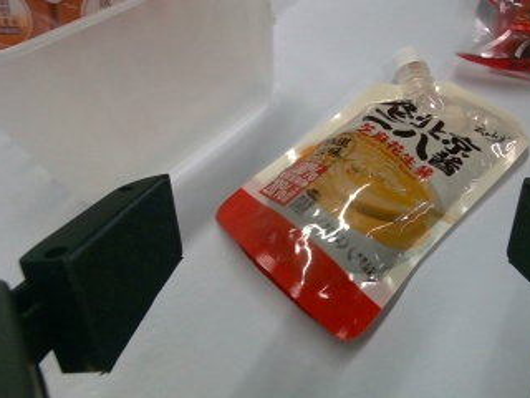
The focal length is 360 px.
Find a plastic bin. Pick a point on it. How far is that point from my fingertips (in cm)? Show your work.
Where the fingertips would meet: pixel (351, 205), depth ≈ 11.2 cm
Plastic bin: pixel (116, 93), depth ≈ 14.4 cm
Forward = object depth - fingertip depth = 14.4 - 11.2 = 3.2 cm
Right of the fingertips ≈ -9.1 cm
Down from the fingertips ≈ -4.4 cm
Distance = √(forward² + right² + down²) = √(3.2² + (-9.1)² + (-4.4)²) = 10.6 cm
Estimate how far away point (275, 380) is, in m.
0.14
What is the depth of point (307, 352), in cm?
14.6
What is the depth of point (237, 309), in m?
0.16
